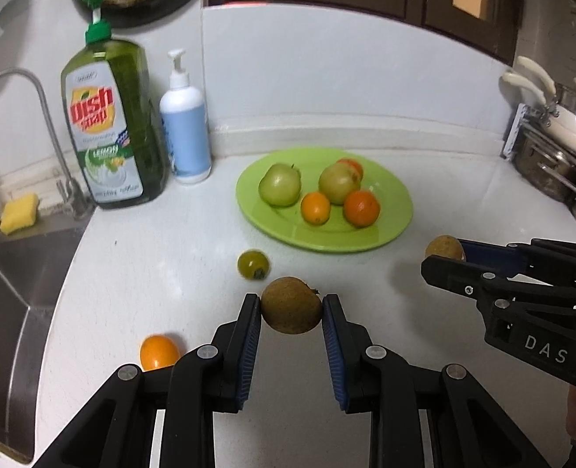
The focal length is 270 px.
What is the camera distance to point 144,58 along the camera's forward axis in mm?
246

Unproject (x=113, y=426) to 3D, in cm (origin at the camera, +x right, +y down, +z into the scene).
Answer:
(-4.3, 4.7, 4.3)

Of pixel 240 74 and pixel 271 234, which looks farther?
pixel 240 74

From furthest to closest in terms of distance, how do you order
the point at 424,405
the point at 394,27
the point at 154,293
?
the point at 394,27 → the point at 154,293 → the point at 424,405

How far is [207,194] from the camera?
0.346m

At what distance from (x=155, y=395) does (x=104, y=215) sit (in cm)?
33.6

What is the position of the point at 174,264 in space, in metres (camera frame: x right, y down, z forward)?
(-0.115, 0.030, 0.255)

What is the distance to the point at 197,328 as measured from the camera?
205mm

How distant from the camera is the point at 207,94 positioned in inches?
14.26

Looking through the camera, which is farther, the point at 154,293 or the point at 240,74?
the point at 240,74

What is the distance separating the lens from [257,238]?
0.286 metres

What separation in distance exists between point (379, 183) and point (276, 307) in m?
0.295

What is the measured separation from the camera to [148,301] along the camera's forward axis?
8.66 inches

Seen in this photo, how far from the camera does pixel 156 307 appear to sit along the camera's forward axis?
21.6 cm

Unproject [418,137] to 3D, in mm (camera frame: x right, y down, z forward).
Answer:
(261, -193, 472)

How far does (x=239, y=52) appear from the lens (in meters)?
0.327

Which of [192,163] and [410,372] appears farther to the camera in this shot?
[192,163]

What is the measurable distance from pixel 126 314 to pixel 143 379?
0.587 ft

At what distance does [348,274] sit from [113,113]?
308mm

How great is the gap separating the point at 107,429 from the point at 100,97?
1.005ft

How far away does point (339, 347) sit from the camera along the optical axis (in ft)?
0.270

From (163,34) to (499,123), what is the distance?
0.753 meters

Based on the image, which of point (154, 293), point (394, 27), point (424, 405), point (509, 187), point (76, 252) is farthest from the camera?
point (509, 187)
